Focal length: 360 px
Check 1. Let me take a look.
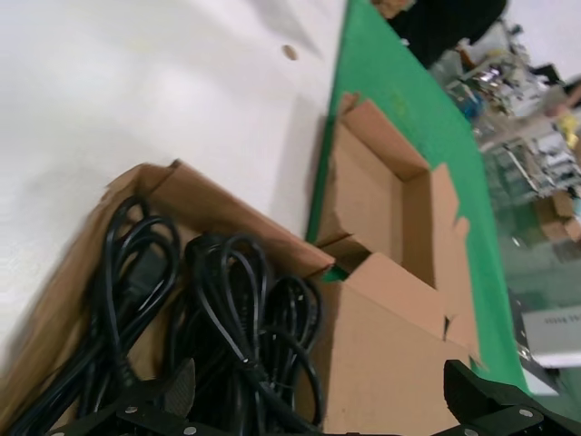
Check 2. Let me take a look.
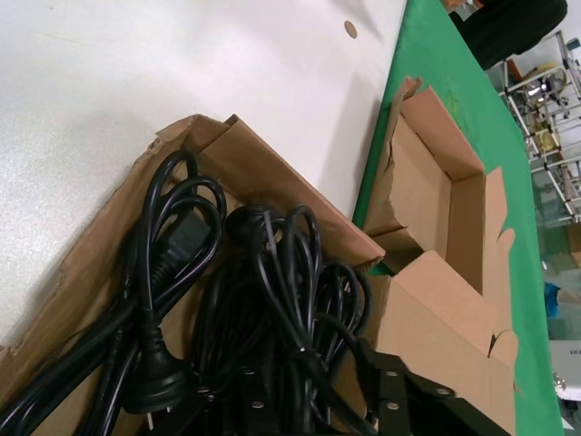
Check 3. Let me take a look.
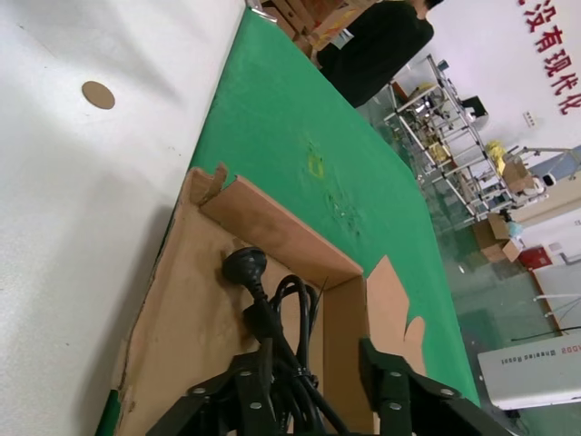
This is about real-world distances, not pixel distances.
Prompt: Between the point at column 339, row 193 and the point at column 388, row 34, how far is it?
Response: Approx. 169.3cm.

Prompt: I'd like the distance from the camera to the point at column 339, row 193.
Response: Approx. 52.9cm.

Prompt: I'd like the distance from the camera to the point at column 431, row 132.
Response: Approx. 452.3cm.

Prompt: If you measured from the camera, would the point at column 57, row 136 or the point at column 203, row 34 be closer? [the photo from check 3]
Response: The point at column 57, row 136.

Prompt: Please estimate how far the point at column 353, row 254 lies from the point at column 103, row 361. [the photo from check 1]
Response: Approx. 26.1cm.

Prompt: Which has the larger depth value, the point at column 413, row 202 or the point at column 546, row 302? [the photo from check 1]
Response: The point at column 546, row 302.

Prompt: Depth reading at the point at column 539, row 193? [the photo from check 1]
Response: Approx. 495.2cm.

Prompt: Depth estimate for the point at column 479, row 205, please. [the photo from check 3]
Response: Approx. 512.1cm.

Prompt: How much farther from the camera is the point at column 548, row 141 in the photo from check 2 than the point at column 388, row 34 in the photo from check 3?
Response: 216.6cm.

